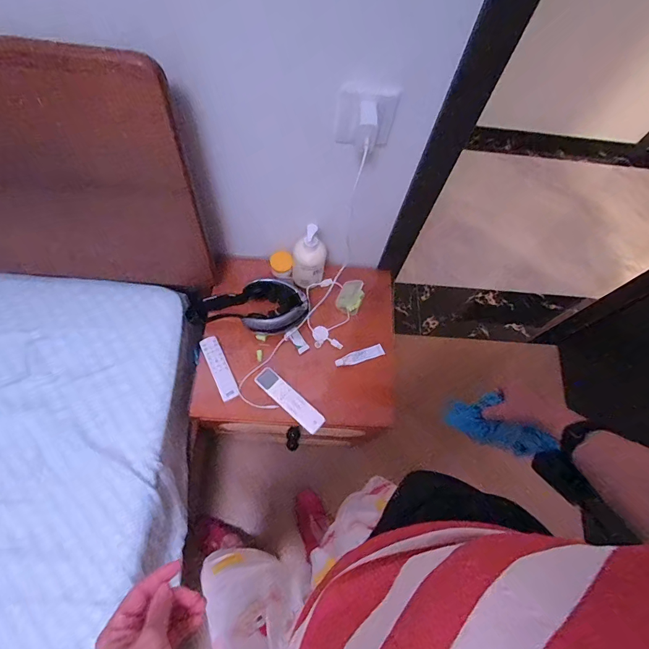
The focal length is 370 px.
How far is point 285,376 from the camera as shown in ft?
2.713

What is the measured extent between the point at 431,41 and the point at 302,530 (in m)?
1.207

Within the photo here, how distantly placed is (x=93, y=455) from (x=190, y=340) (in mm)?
290

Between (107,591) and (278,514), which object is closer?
(107,591)

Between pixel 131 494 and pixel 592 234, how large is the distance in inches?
64.77

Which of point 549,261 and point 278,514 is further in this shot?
point 549,261

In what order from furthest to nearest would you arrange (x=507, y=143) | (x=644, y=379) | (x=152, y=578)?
1. (x=507, y=143)
2. (x=644, y=379)
3. (x=152, y=578)

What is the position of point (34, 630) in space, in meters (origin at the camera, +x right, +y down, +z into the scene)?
(-0.500, 0.528, 0.643)

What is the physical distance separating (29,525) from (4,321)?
1.422 ft

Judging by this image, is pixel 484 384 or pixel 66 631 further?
pixel 484 384

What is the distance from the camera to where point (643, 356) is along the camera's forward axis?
1.017 m

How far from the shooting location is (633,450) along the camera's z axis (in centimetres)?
40.1

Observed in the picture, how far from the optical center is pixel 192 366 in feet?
2.767

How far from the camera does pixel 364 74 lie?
2.070 ft

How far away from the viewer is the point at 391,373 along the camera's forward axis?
0.866m

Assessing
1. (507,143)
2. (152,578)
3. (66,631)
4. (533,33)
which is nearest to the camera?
(152,578)

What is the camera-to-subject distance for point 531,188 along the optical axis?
4.480ft

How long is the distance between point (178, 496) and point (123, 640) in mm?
531

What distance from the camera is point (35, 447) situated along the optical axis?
0.742m

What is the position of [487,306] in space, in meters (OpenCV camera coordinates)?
(0.603, -0.065, 1.374)

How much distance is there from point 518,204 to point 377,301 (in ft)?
2.783

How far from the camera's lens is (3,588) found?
2.184ft

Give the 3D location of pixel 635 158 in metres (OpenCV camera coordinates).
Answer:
(1.117, -0.597, 1.340)
